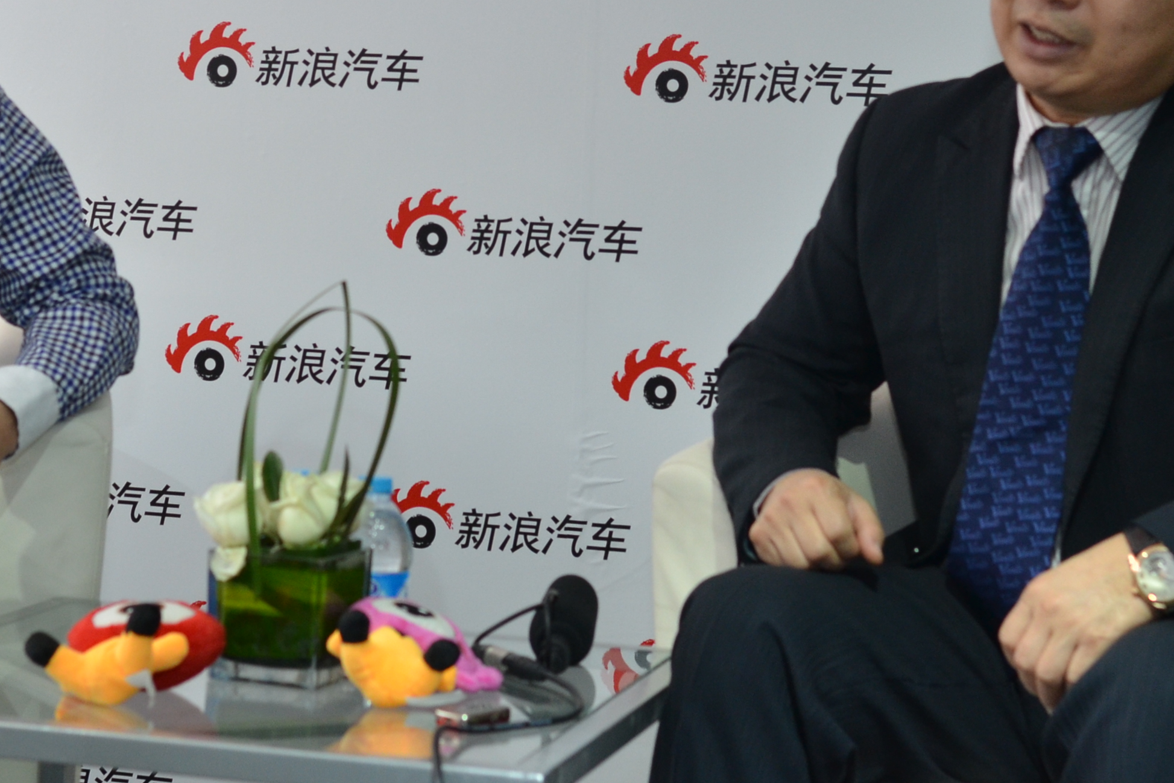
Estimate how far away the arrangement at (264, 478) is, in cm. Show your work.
Opposite edges: (340, 281), (222, 580)
Real size across the view ≈ 26.6 cm
Apparent size = sqrt((340 - 222)^2 + (580 - 281)^2) = 321 px
Focal length ≈ 3210 px
Depth = focal length * real size / apparent size = 3210 * 26.6 / 321 = 266.0 cm
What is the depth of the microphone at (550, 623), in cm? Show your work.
Opposite edges: (479, 657), (586, 579)
Real size across the view ≈ 11.2 cm
Apparent size = sqrt((586 - 479)^2 + (657 - 579)^2) = 132 px
Depth = focal length * real size / apparent size = 3210 * 11.2 / 132 = 272.4 cm
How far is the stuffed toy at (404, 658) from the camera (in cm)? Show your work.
Opposite edges: (344, 672), (500, 673)
Real size across the view ≈ 12.6 cm
Apparent size = sqrt((500 - 344)^2 + (673 - 672)^2) = 156 px
Depth = focal length * real size / apparent size = 3210 * 12.6 / 156 = 259.3 cm
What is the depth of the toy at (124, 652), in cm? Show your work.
Opposite edges: (46, 672), (219, 621)
Real size across the view ≈ 14.4 cm
Apparent size = sqrt((219 - 46)^2 + (672 - 621)^2) = 180 px
Depth = focal length * real size / apparent size = 3210 * 14.4 / 180 = 256.8 cm
